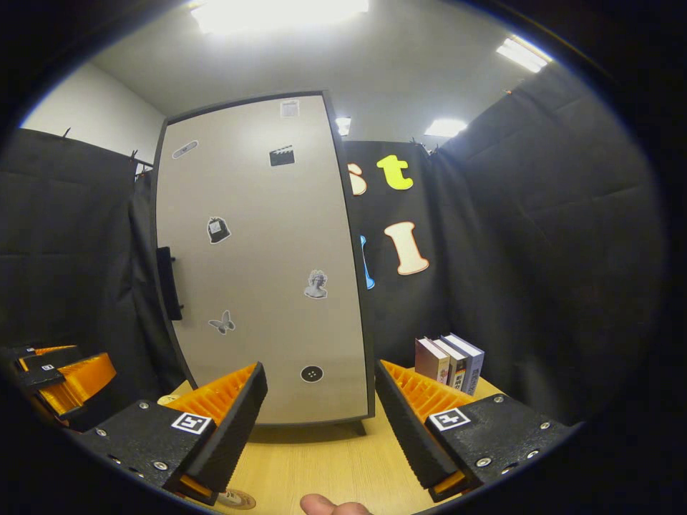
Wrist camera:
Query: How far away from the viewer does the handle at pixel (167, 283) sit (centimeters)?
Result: 30 cm, roughly.
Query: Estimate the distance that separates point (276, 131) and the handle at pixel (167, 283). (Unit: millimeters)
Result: Approximately 370 mm.
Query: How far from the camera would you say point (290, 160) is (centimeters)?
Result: It's 36 cm away.
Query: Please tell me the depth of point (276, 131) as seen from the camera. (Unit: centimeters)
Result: Looks like 35 cm.
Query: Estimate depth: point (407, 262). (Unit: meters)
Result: That's 1.11 m.
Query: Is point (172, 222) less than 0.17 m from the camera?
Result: nope
